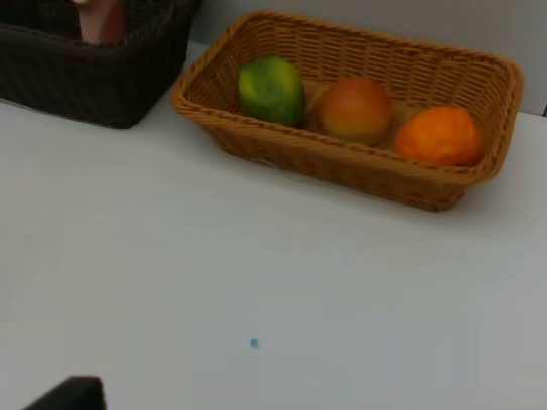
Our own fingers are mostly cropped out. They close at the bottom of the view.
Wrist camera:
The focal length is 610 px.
Test item: indicate whether the light basket at x=353, y=160 is located left or right of the gripper.
1. right
2. left
1.
Is the gripper going to be short of the light basket at x=353, y=160 even after moving 200 millimeters in the direction it points?
1. Yes
2. No
1.
